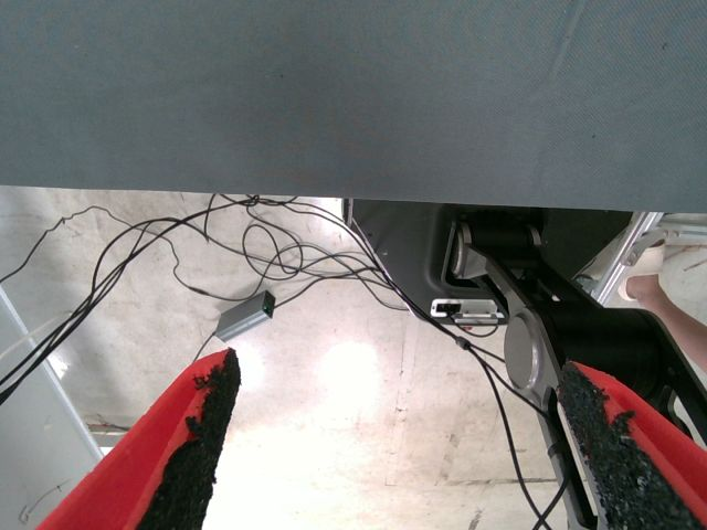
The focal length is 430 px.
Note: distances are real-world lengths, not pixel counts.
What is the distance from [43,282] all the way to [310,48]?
1.586 m

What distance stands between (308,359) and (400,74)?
5.084ft

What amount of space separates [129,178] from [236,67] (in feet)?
0.269

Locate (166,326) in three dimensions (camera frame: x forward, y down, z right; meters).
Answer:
(1.531, 0.204, -0.696)

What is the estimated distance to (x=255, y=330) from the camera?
1560 mm

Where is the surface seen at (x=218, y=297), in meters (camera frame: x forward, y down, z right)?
(1.453, 0.095, -0.483)

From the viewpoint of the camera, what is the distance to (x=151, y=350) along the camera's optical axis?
160.9cm

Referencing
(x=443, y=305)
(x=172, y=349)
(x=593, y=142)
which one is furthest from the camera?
(x=172, y=349)

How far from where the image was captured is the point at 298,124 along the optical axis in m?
0.206

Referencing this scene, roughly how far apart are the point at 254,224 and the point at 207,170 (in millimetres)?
1092

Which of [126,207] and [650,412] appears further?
[126,207]

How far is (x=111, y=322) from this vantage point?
1521 mm

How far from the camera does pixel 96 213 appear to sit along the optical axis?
1242 mm

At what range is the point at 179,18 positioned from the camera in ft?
0.581

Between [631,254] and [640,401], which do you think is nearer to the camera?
[640,401]

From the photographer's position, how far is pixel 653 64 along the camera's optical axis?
196 millimetres

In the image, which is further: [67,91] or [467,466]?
[467,466]

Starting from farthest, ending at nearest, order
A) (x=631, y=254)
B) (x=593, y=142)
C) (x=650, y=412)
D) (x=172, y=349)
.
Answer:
1. (x=172, y=349)
2. (x=631, y=254)
3. (x=593, y=142)
4. (x=650, y=412)

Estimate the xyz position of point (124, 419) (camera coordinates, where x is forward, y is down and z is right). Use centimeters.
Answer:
(187.7, 66.1, -104.3)

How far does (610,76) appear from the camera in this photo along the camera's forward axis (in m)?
0.198

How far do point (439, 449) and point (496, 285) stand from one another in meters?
1.578

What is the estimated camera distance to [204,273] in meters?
1.388

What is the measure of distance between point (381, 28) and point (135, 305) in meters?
1.525
